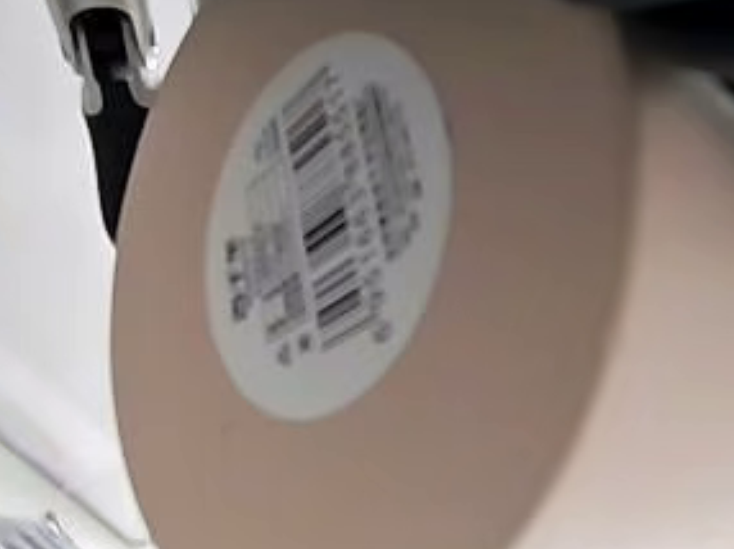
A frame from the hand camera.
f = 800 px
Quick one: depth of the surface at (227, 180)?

95mm

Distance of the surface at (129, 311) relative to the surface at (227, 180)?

26mm

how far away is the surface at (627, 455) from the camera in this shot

67mm

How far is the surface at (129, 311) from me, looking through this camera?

108mm

